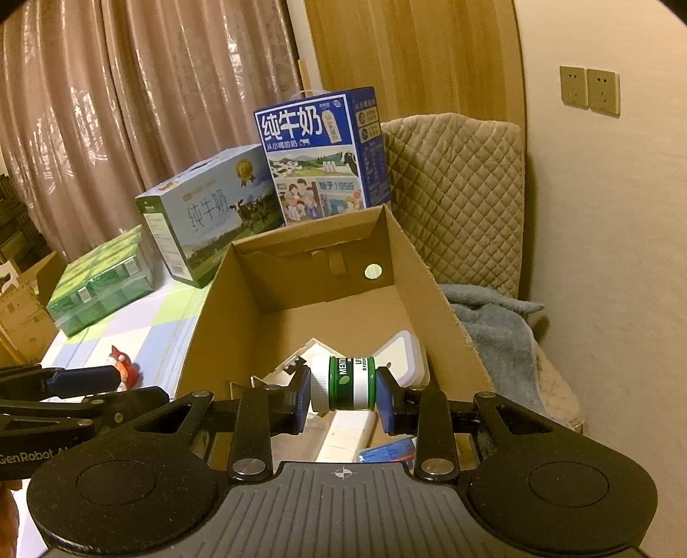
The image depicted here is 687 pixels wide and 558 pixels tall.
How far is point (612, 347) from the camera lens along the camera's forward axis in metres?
0.530

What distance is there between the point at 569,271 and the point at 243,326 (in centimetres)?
74.2

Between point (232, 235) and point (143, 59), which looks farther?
point (143, 59)

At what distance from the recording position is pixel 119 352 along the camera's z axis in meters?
0.411

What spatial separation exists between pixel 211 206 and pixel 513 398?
28.14 inches

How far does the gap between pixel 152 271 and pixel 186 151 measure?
0.960 meters

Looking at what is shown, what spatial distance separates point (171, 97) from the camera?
114.3 centimetres

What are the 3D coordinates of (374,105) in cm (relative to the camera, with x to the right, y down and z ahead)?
(5.6, -33.9, 49.9)

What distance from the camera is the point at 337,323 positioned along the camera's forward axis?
437mm

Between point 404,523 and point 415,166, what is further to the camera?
point 415,166

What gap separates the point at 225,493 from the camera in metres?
0.049

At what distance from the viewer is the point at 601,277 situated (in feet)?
1.772

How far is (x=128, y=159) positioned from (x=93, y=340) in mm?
1176

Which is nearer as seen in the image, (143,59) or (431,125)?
(431,125)

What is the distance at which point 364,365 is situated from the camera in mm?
142

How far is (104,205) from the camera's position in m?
1.343

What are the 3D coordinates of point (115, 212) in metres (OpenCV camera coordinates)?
(-1.232, -0.452, 1.379)

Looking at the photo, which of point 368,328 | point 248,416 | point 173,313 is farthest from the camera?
point 173,313

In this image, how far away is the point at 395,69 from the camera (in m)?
0.549

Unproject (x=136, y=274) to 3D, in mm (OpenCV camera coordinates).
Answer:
(-434, -46, 575)

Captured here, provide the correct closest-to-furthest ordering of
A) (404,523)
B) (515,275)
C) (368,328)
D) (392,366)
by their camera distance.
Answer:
1. (404,523)
2. (392,366)
3. (368,328)
4. (515,275)

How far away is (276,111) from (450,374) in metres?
0.529

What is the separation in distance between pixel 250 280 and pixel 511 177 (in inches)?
24.39
